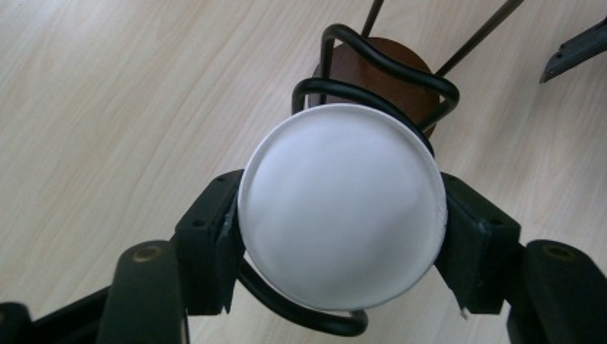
[INFO] gripper opening for the top white cup at pixel (342,205): 54 mm.
[INFO] the top white cup at pixel (342,205) distance from lens: 82 mm.
